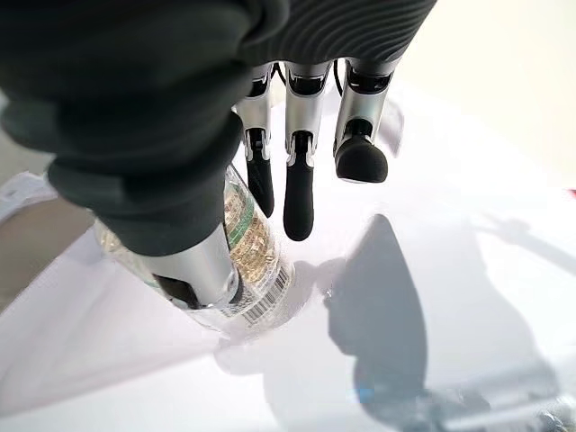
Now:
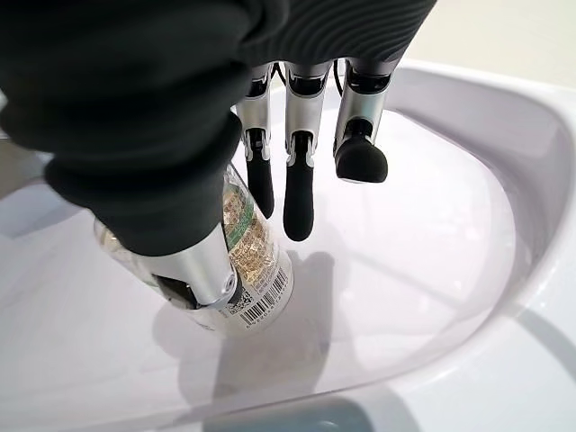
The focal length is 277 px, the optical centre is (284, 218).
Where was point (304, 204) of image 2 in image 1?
on the gripper
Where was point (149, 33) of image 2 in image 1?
on the gripper
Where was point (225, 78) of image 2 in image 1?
on the gripper
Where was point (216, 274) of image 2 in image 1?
on the gripper
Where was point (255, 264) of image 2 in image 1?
moved
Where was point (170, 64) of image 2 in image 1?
on the gripper
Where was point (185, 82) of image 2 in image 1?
on the gripper
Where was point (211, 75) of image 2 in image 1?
on the gripper
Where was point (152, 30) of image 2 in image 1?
on the gripper
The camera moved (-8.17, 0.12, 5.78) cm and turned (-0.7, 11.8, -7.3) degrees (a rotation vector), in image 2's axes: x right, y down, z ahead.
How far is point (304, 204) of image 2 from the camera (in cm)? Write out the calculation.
Match in image 1: it moves with the camera, so can't triangulate
Estimated depth ≈ 12.5 cm
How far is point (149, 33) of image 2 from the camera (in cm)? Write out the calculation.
Match in image 1: it moves with the camera, so can't triangulate
Estimated depth ≈ 3.8 cm
